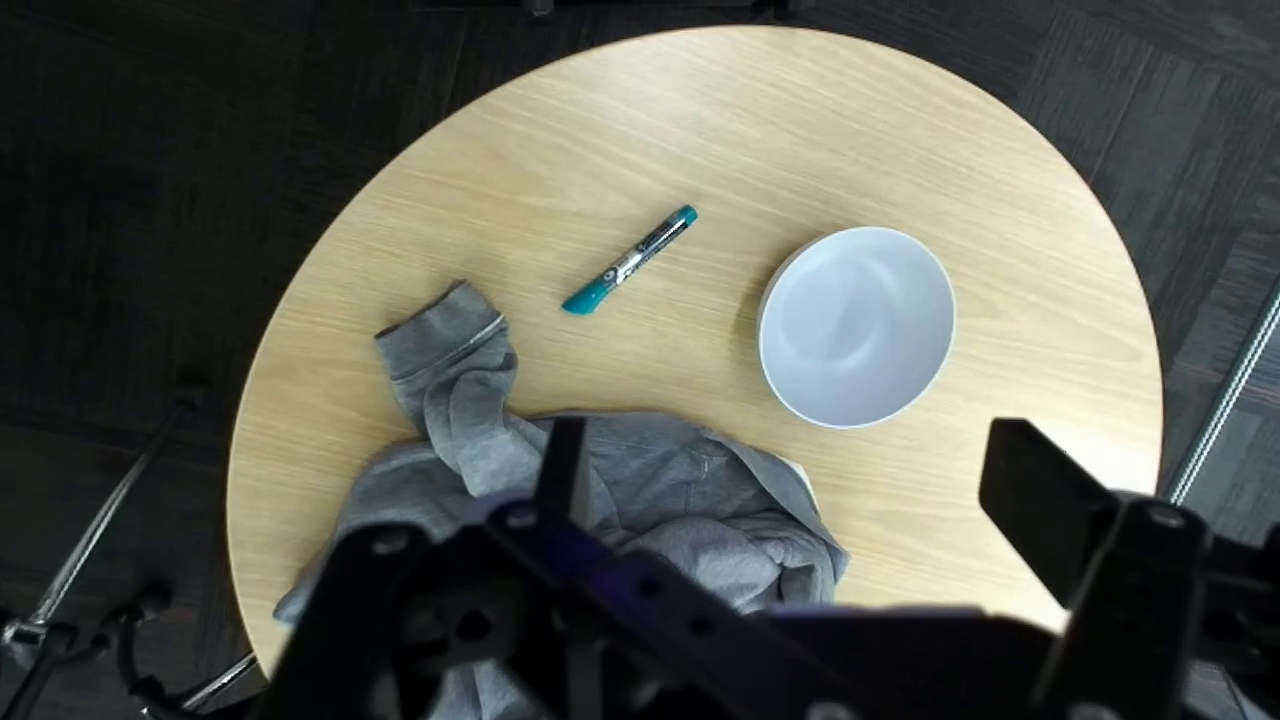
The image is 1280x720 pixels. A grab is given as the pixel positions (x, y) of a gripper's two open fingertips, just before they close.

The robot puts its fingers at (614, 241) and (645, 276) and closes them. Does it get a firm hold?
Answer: Yes

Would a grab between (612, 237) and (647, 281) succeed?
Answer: Yes

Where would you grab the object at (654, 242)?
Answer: [[615, 243], [643, 275]]

